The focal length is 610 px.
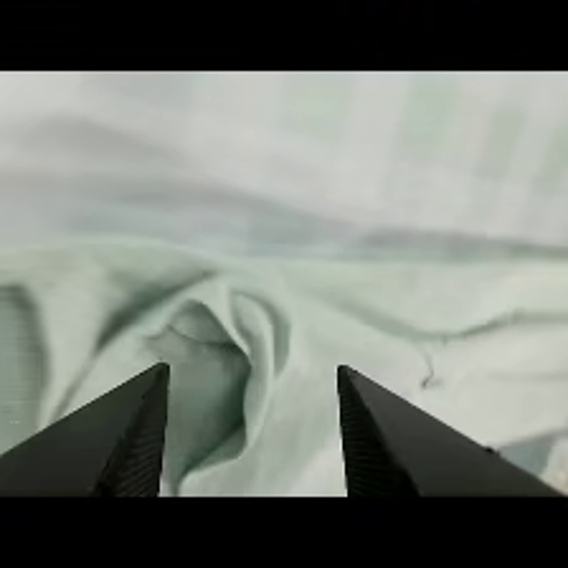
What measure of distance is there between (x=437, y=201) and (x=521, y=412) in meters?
0.295

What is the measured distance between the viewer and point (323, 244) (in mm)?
290

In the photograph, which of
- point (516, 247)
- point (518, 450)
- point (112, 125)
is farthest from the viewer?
point (518, 450)

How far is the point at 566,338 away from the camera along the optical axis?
542 millimetres

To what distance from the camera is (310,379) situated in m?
0.330

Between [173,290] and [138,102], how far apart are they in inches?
2.96

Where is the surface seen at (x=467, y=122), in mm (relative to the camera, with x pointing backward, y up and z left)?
(-323, 91, -108)

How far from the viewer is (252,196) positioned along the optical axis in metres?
0.249

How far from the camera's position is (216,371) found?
279 millimetres

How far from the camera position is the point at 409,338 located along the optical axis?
376 mm

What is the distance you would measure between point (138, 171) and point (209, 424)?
13.3 centimetres

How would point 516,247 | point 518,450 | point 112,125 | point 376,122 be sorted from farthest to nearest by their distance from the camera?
1. point 518,450
2. point 516,247
3. point 376,122
4. point 112,125

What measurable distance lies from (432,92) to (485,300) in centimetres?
17.6

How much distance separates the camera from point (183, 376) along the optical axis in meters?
0.268

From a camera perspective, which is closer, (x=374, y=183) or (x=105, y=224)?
(x=105, y=224)

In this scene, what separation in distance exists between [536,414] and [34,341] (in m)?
0.501

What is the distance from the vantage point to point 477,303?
413 millimetres

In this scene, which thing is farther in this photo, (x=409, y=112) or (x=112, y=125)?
(x=409, y=112)

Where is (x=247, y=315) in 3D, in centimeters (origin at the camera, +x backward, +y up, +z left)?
(-27.6, -1.0, 0.8)

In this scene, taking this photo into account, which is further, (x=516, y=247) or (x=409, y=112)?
(x=516, y=247)

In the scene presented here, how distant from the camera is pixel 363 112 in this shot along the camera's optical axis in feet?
0.885

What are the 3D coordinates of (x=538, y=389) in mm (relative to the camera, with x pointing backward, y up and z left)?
(-551, -86, -248)

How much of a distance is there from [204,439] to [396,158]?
6.52 inches
